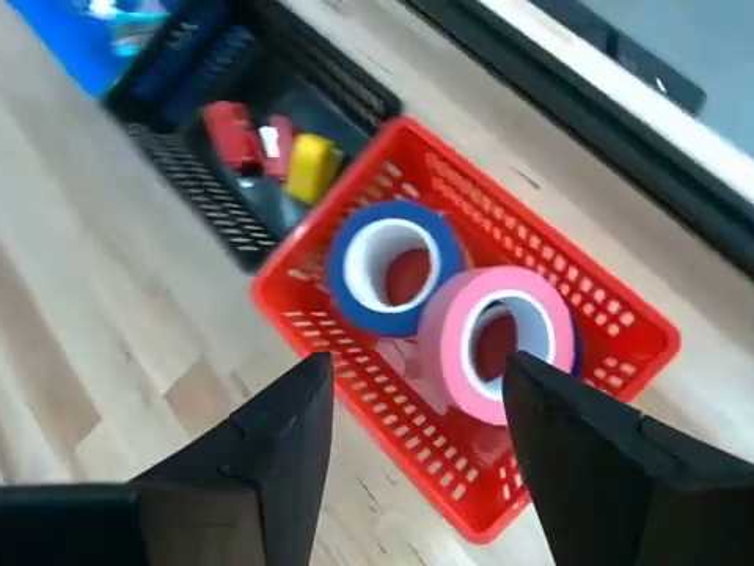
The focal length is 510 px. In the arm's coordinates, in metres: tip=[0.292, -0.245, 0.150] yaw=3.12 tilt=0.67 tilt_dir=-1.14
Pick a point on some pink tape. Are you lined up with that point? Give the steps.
Pink tape: at (501, 338)
Going straight down, the gripper lands at: (482, 383)
Offset right in the image: about 0.006 m
Offset up in the image: about 0.021 m
Image right, in the arm's axes = (cos(yaw), sin(yaw)) = (cos(3.12), sin(3.12)) = (-1.000, 0.022)
Image up, in the arm's axes = (-sin(yaw), cos(yaw)) = (-0.022, -1.000)
Move = offset right * image right + offset up * image up = 0.006 * (-1.000, 0.022) + 0.021 * (-0.022, -1.000) = (-0.006, -0.021) m
New position = tip + move = (0.292, -0.245) + (-0.006, -0.021) = (0.286, -0.266) m
Length of the move = sqrt((-0.006)^2 + (-0.021)^2) = 0.022 m
Lined up (within 0.02 m)? 0.022 >= 0.02, so no
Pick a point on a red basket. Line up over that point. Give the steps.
Red basket: at (603, 323)
Going straight down, the gripper lands at: (482, 383)
Offset right in the image: about 0.049 m
Offset up in the image: about 0.028 m
Image right, in the arm's axes = (cos(yaw), sin(yaw)) = (cos(3.12), sin(3.12)) = (-1.000, 0.022)
Image up, in the arm's axes = (-sin(yaw), cos(yaw)) = (-0.022, -1.000)
Move = offset right * image right + offset up * image up = 0.049 * (-1.000, 0.022) + 0.028 * (-0.022, -1.000) = (-0.050, -0.027) m
New position = tip + move = (0.292, -0.245) + (-0.050, -0.027) = (0.242, -0.272) m
Length of the move = sqrt((-0.050)^2 + (-0.027)^2) = 0.057 m
Lined up before the move (within 0.02 m)? 0.057 >= 0.02, so no
